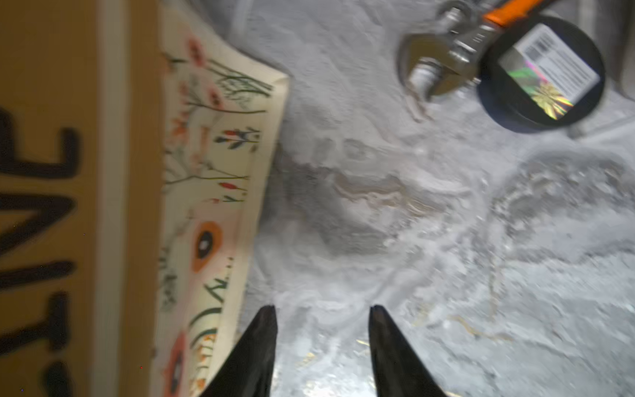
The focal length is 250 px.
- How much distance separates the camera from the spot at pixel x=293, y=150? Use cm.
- From where the picture was taken, the spot at pixel x=293, y=150 is about 18.8 cm away.
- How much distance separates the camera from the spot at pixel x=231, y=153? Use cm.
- From where the picture was taken, the spot at pixel x=231, y=153 is about 16.1 cm away.
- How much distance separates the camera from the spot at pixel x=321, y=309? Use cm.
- From where the picture was taken, the spot at pixel x=321, y=309 is about 17.6 cm away.
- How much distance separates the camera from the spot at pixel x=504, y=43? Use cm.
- From where the picture was taken, the spot at pixel x=504, y=43 is about 17.0 cm away.
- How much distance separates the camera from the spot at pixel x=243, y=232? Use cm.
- From where the picture was taken, the spot at pixel x=243, y=232 is about 17.8 cm away.
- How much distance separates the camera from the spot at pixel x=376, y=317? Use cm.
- From where the picture was taken, the spot at pixel x=376, y=317 is about 9.5 cm away.
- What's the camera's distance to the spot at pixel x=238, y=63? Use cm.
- In this image, the depth of the spot at pixel x=238, y=63 is roughly 15.5 cm.
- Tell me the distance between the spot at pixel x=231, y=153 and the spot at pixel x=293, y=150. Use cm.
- The distance of the spot at pixel x=231, y=153 from the spot at pixel x=293, y=150 is about 4.7 cm.
